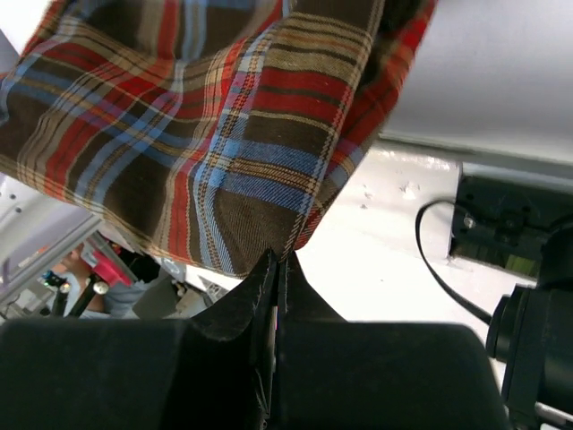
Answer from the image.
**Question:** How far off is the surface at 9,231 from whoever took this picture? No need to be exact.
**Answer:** 47 centimetres

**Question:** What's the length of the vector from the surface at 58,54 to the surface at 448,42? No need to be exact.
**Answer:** 27 centimetres

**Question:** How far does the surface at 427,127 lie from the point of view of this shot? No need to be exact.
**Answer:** 28 centimetres

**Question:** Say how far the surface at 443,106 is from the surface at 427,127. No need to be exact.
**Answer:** 2 centimetres

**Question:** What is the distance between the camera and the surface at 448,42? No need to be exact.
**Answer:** 23 centimetres

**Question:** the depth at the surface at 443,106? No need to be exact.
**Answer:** 26 centimetres

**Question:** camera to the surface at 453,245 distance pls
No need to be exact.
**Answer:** 35 centimetres

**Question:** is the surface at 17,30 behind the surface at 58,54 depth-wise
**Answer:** Yes

